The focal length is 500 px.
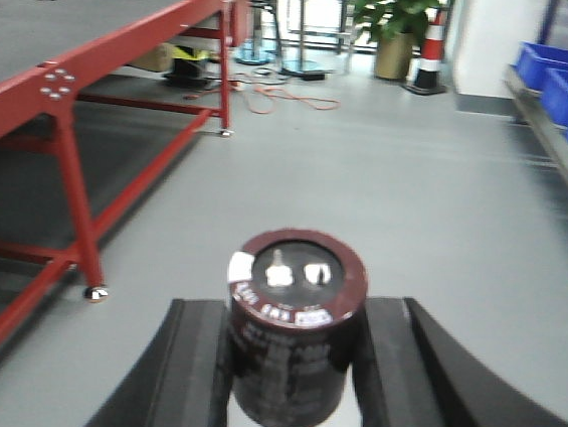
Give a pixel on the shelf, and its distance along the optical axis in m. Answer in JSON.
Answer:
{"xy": [566, 170], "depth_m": 1.823}

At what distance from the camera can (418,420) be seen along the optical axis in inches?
3.49

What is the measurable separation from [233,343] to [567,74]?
2.573 meters

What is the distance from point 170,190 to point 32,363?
3.134 feet

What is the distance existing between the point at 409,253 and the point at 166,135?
1.470 m

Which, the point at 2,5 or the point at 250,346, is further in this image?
the point at 2,5

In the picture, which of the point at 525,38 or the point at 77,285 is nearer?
the point at 77,285

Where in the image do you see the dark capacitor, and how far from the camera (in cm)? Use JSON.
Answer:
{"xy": [296, 326], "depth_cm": 10.3}

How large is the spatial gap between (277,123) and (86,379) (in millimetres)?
1837

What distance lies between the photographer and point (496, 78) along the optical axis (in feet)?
9.645

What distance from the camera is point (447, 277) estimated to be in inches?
69.26

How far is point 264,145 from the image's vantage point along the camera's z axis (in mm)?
2593

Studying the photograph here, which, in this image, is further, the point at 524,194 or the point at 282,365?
the point at 524,194

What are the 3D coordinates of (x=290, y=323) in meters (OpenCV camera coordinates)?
(0.001, 0.023, 0.103)

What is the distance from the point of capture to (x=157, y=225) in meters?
1.963

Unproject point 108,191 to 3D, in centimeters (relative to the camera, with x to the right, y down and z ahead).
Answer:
(-75.5, -9.4, 216.6)

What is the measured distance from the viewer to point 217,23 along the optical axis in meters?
2.445

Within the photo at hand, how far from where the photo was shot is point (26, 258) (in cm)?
157.5

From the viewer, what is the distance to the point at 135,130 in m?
2.702
